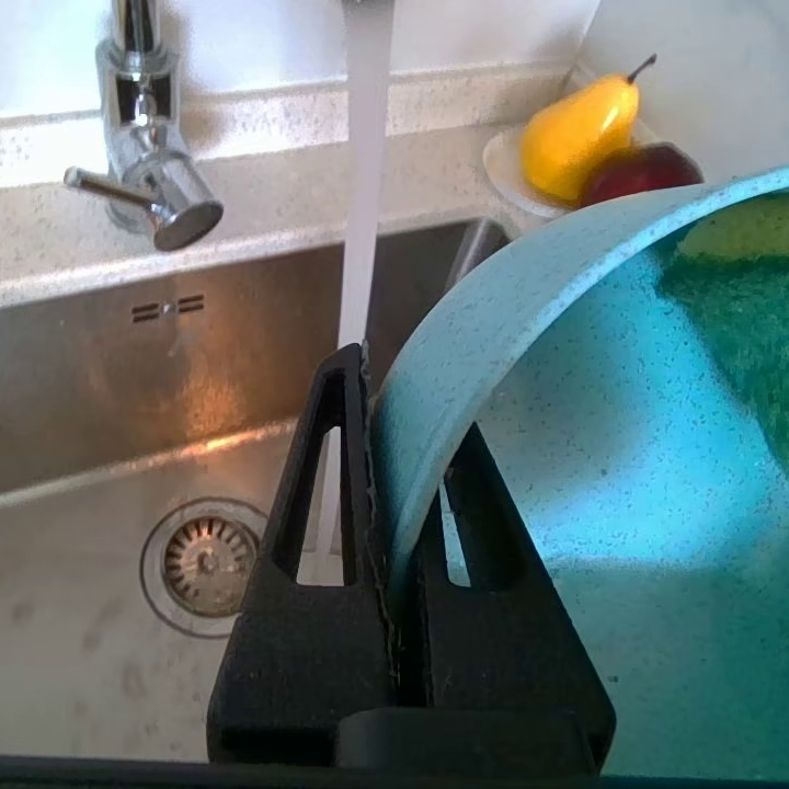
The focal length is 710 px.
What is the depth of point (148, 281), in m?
0.46
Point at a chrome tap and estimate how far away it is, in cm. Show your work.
Position in the image: (166, 206)
Opposite edges: (98, 47), (160, 250)
Apparent size = sqrt((160 - 98)^2 + (250 - 47)^2) = 212 px
Real size: about 11.9 cm
Distance = focal length * real size / apparent size = 710 * 11.9 / 212 = 39.9 cm
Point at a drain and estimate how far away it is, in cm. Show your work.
Position in the image: (199, 549)
Opposite edges: (175, 627), (218, 499)
Apparent size = sqrt((218 - 175)^2 + (627 - 499)^2) = 135 px
Real size: about 10.6 cm
Distance = focal length * real size / apparent size = 710 * 10.6 / 135 = 55.7 cm
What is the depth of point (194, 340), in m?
0.51
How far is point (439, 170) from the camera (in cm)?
54.4
